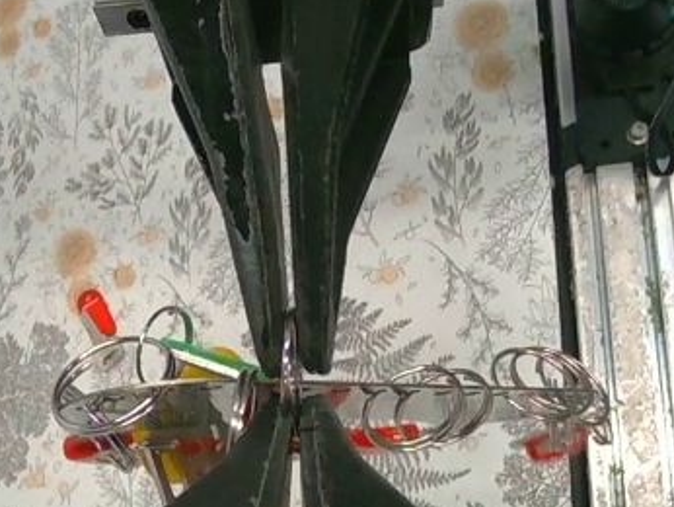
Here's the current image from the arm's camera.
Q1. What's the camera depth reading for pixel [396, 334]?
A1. around 501mm

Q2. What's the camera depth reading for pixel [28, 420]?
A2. around 564mm

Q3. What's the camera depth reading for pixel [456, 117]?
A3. around 541mm

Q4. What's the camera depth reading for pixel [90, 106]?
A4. around 649mm

